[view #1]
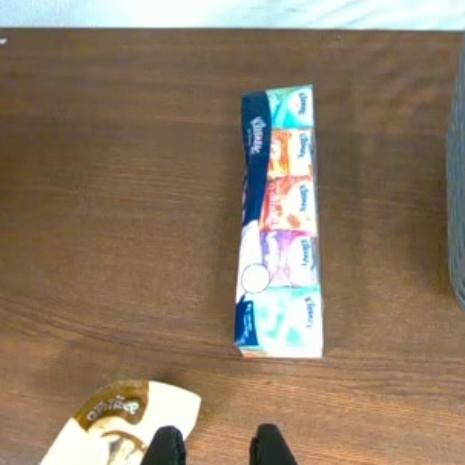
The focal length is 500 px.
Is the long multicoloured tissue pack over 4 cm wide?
Yes.

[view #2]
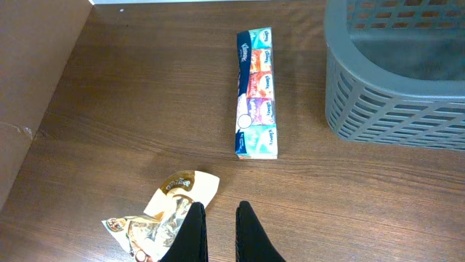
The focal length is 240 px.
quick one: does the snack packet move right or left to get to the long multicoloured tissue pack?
right

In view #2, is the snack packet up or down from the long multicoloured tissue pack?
down

